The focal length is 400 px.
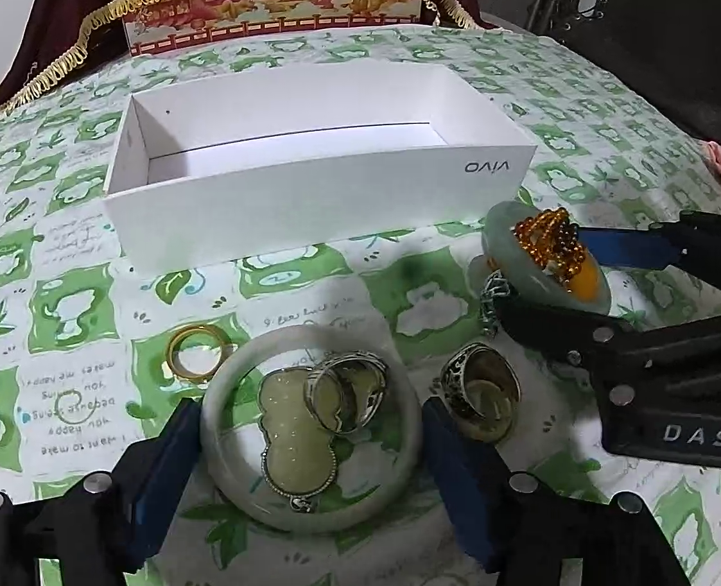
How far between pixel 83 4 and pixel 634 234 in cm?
57.2

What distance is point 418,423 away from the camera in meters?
0.118

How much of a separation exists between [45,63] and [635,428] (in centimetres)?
58.6

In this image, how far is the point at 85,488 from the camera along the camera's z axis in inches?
2.33

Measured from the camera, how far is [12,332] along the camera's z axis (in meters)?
0.120

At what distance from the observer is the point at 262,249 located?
0.532 ft

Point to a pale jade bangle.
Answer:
(221, 445)

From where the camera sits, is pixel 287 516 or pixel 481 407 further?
pixel 481 407

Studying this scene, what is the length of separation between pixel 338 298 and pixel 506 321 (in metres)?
0.065

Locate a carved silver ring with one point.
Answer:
(481,400)

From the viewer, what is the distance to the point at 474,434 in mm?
116

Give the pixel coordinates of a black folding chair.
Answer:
(684, 15)

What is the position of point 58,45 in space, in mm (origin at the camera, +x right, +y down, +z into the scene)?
(-345, -304, 295)

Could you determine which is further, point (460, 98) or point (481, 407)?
point (460, 98)

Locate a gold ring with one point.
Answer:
[196,352]

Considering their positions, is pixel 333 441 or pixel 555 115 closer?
pixel 333 441

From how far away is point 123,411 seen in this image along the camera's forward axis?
11.1 centimetres

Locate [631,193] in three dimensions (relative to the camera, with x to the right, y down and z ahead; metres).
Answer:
(0.204, -0.074, 0.237)

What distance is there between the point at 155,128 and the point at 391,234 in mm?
143

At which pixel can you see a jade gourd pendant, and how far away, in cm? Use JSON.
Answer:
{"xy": [292, 445], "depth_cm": 11.3}

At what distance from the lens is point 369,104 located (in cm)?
22.2

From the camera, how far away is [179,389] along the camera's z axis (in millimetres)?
120
